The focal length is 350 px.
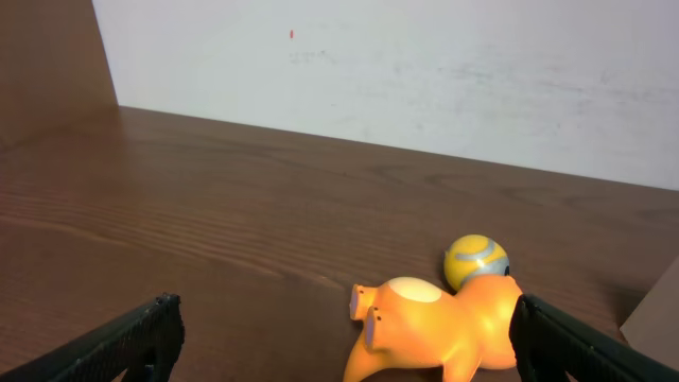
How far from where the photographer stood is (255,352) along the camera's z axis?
263 mm

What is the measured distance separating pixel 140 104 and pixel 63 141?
0.158 meters

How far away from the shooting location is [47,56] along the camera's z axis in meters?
0.510

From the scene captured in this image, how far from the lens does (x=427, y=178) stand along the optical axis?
525mm

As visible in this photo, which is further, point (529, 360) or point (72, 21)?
point (72, 21)

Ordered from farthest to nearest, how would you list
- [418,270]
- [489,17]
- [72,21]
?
[72,21] → [489,17] → [418,270]

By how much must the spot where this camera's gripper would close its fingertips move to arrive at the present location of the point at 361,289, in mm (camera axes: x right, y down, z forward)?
(15, 38, 160)

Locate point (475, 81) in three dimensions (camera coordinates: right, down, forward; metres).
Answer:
(0.206, -0.171, 0.529)

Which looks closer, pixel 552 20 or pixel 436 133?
pixel 552 20

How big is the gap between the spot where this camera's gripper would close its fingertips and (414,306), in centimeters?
14.3

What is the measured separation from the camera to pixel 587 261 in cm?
39.3

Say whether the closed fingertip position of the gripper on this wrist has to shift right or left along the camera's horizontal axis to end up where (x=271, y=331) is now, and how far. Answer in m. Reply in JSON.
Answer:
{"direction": "left", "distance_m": 0.057}

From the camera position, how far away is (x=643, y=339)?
28.4 cm

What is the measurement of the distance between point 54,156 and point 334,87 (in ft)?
1.387

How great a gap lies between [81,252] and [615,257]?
1.922ft

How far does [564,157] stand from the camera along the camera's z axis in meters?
0.569

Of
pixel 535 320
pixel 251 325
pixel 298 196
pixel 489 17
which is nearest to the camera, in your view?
pixel 535 320

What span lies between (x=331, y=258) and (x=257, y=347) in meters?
0.120

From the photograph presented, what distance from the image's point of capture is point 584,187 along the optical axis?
552 mm

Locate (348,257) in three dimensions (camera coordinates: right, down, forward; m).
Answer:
(0.007, 0.069, 0.362)

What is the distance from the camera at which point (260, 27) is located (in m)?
0.538

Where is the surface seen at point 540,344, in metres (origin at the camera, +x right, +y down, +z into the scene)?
(0.045, 0.035, 0.077)

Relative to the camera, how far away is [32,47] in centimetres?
48.9

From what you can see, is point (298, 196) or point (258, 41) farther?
point (258, 41)

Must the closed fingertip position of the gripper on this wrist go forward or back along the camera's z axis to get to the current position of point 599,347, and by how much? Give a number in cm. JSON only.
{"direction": "back", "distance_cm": 3.1}

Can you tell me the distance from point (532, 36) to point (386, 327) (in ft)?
1.560
